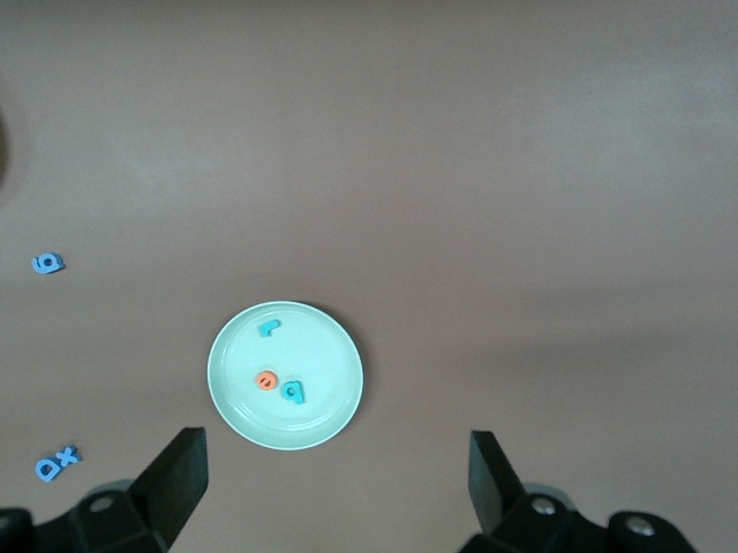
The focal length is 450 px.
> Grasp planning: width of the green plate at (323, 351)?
Somewhere near 7.9 in.
